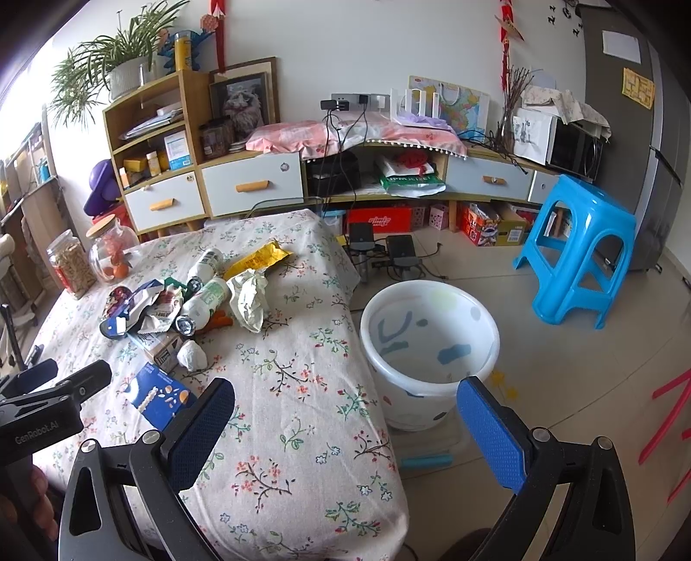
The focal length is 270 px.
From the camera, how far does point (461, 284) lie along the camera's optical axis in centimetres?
88.7

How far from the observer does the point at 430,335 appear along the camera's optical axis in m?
0.456

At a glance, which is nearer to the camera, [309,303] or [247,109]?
[309,303]

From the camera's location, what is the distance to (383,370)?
0.290 m

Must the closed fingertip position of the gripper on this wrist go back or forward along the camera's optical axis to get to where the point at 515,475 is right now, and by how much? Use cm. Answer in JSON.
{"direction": "back", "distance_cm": 7.5}

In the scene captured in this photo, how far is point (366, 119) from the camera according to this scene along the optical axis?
0.854m

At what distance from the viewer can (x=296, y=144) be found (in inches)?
31.37

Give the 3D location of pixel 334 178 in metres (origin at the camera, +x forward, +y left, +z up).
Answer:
(0.891, 0.048, 0.456)

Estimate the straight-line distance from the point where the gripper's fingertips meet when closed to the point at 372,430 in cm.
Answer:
13.1

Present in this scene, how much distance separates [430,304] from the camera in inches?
16.47

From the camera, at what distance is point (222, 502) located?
168 millimetres

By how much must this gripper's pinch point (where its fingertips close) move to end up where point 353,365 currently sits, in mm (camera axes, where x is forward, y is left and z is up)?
(156, -5, -31)

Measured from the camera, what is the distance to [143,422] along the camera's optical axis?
0.719ft

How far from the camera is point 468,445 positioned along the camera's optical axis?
48.8 centimetres

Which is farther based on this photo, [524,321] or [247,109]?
[247,109]

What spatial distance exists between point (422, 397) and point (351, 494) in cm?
14.5

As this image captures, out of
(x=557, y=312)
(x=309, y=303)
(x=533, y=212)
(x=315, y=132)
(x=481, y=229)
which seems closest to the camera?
(x=309, y=303)

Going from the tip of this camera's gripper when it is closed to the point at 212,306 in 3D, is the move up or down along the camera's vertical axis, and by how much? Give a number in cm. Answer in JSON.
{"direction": "up", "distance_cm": 3.3}

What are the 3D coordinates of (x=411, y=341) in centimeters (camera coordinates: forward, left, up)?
(47.6, -11.9, -6.8)

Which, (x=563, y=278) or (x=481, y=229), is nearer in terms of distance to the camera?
(x=563, y=278)

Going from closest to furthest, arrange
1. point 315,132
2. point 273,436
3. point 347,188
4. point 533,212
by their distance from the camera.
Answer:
point 273,436
point 315,132
point 347,188
point 533,212

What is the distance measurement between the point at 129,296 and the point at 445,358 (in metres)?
0.571

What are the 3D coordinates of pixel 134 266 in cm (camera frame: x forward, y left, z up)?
(44.6, 47.0, 8.3)

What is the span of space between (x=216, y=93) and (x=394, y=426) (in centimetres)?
133.1

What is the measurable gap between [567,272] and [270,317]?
2.858ft

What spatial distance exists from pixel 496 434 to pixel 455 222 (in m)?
1.217

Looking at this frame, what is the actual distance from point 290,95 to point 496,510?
1526 millimetres
